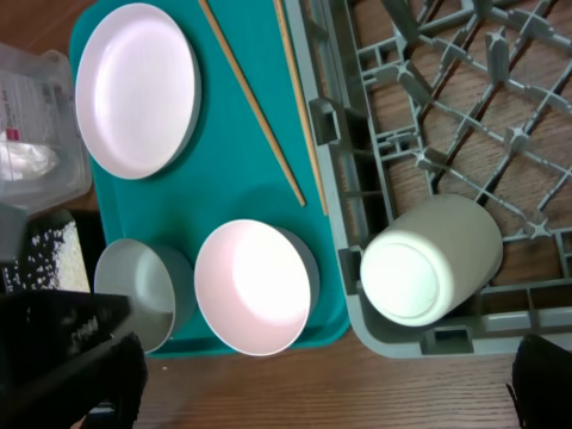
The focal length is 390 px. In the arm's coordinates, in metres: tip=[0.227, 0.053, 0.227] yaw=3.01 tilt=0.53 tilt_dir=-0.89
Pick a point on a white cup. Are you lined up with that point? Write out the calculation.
White cup: at (433, 256)
Going straight down, the gripper lands at: (417, 263)
Gap right in the image: about 0.008 m
Gap up in the image: about 0.004 m
Image right, in the arm's axes = (cos(yaw), sin(yaw)) = (cos(3.01), sin(3.01)) = (-0.991, 0.131)
Image up, in the arm's axes = (-sin(yaw), cos(yaw)) = (-0.131, -0.991)
Move = gap right * image right + gap up * image up = 0.008 * (-0.991, 0.131) + 0.004 * (-0.131, -0.991) = (-0.008, -0.003) m
Goal = tip + move = (0.227, 0.053) + (-0.008, -0.003) = (0.219, 0.050) m
Length of the move = sqrt((-0.008)^2 + (-0.003)^2) = 0.009 m
Lined up (within 0.02 m)? 0.009 < 0.02, so yes
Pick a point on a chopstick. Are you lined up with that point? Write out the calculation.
Chopstick: at (292, 184)
Going straight down, the gripper lands at: (417, 263)
Gap right in the image: about -0.137 m
Gap up in the image: about 0.041 m
Image right, in the arm's axes = (cos(yaw), sin(yaw)) = (cos(3.01), sin(3.01)) = (-0.991, 0.131)
Image up, in the arm's axes = (-sin(yaw), cos(yaw)) = (-0.131, -0.991)
Move = gap right * image right + gap up * image up = -0.137 * (-0.991, 0.131) + 0.041 * (-0.131, -0.991) = (0.130, -0.059) m
Goal = tip + move = (0.227, 0.053) + (0.130, -0.059) = (0.357, -0.006) m
Length of the move = sqrt(0.130^2 + (-0.059)^2) = 0.143 m
Lined up (within 0.02 m)? 0.143 >= 0.02, so no
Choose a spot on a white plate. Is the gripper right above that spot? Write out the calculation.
White plate: at (138, 99)
Going straight down, the gripper lands at: (417, 263)
Gap right in the image: about -0.336 m
Gap up in the image: about 0.137 m
Image right, in the arm's axes = (cos(yaw), sin(yaw)) = (cos(3.01), sin(3.01)) = (-0.991, 0.131)
Image up, in the arm's axes = (-sin(yaw), cos(yaw)) = (-0.131, -0.991)
Move = gap right * image right + gap up * image up = -0.336 * (-0.991, 0.131) + 0.137 * (-0.131, -0.991) = (0.315, -0.180) m
Goal = tip + move = (0.227, 0.053) + (0.315, -0.180) = (0.542, -0.127) m
Length of the move = sqrt(0.315^2 + (-0.180)^2) = 0.363 m
Lined up (within 0.02 m)? 0.363 >= 0.02, so no
